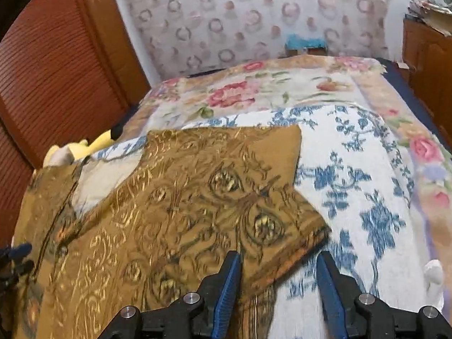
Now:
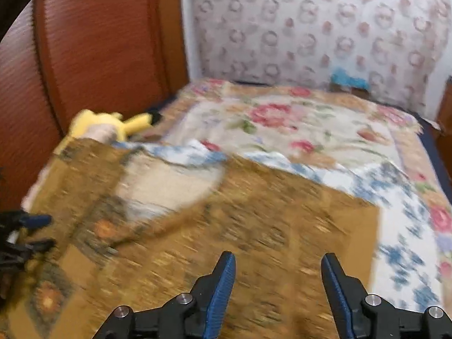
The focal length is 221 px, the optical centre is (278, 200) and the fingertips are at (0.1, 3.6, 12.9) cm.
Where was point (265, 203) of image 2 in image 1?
[178, 163]
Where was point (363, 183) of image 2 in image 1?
[283, 113]
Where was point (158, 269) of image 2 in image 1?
[90, 251]
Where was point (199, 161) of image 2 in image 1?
[129, 148]
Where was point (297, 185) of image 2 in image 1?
[207, 136]
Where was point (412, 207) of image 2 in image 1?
[349, 121]
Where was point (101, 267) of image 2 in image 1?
[56, 266]
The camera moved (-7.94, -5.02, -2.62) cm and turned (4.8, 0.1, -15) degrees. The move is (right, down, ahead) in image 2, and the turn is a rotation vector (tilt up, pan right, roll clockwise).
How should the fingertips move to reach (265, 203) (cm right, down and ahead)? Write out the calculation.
Same point in image 1: (178, 163)
Lens distortion: too large to triangulate
Estimated depth ≈ 23.4 cm
Right of the camera = (x − centre x) × depth / focal length = (265 − 278) × 23.4 / 221 = -1.4 cm
Down from the camera = (y − centre y) × depth / focal length = (203 − 200) × 23.4 / 221 = 0.3 cm
From the fingertips = (right, down, depth) − fingertips = (-1.4, 0.3, 23.4) − (0.1, 3.6, 12.9) = (-1.5, -3.3, 10.5) cm
Between the fingers? no
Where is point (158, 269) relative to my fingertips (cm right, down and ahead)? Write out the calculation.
Same point in image 1: (90, 251)
Lens distortion: too large to triangulate
Estimated depth ≈ 17.7 cm
Right of the camera ≈ -11.2 cm
Down from the camera ≈ 6.4 cm
From the fingertips = (right, down, depth) − fingertips = (-11.2, 6.4, 17.7) − (0.1, 3.6, 12.9) = (-11.3, 2.8, 4.8) cm
Between the fingers? no
